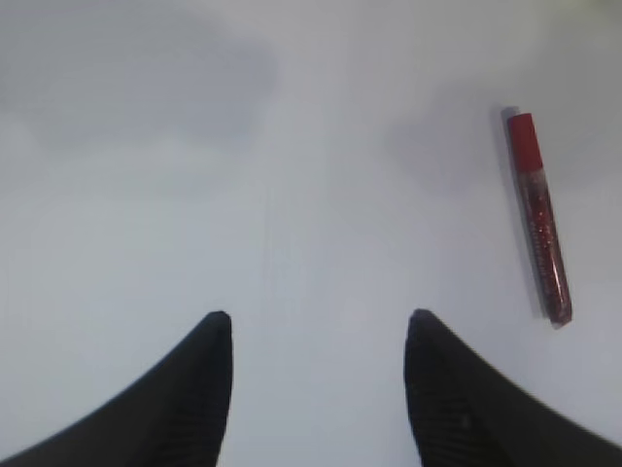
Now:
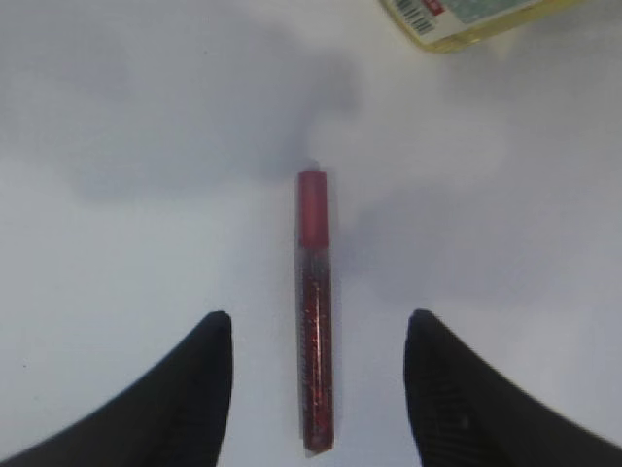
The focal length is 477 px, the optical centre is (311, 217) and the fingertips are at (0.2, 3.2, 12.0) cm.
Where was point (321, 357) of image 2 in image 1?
[554, 252]
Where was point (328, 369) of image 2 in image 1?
[559, 259]
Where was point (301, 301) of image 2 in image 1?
[529, 214]
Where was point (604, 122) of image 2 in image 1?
out of view
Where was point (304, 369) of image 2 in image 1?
[542, 264]
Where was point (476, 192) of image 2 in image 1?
out of view
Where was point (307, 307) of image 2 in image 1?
[536, 219]
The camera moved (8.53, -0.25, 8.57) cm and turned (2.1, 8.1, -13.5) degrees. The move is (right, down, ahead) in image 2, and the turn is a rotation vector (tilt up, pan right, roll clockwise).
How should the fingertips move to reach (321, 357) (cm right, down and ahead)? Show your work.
Match in image 1: (554, 252)
Lens distortion: small
With the camera's turn undone = (554, 252) rotated by (-2.1, -8.1, 13.5) degrees = (460, 312)
Disparity in x = 460 - 321 = 139 px
Pixels from centre = 460 - 311 = 149 px
Depth = (focal length * move right - pixels from centre * move ahead) / disparity = (477 * 8.53 - 149 * 8.57) / 139 = (4068.81 - 1276.93) / 139 = 2791.88 / 139 = 20.1 cm
Right of the camera = (x - centre x) * depth / focal length = (321 - 311) * 20.1 / 477 = 0.4 cm
Down from the camera = (y - centre y) * depth / focal length = (357 - 217) * 20.1 / 477 = 5.9 cm
From the fingertips = (right, down, depth) - fingertips = (0.4, 5.9, 20.1) - (0.2, 3.2, 12.0) = (0.2, 2.7, 8.1) cm
If I closed now, would that point be between the fingertips? no
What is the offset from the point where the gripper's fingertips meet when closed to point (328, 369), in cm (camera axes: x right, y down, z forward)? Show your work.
Match in image 1: (559, 259)
Lens distortion: small
With the camera's turn undone = (559, 259) rotated by (-2.1, -8.1, 13.5) degrees = (463, 320)
Disparity in x = 463 - 328 = 135 px
Pixels from centre = 463 - 311 = 152 px
Depth = (focal length * move right - pixels from centre * move ahead) / disparity = (477 * 8.53 - 152 * 8.57) / 135 = (4068.81 - 1302.64) / 135 = 2766.17 / 135 = 20.5 cm
Right of the camera = (x - centre x) * depth / focal length = (328 - 311) * 20.5 / 477 = 0.7 cm
Down from the camera = (y - centre y) * depth / focal length = (369 - 217) * 20.5 / 477 = 6.5 cm
From the fingertips = (right, down, depth) - fingertips = (0.7, 6.5, 20.5) - (0.2, 3.2, 12.0) = (0.5, 3.3, 8.5) cm
If I closed now, would that point be between the fingertips? no
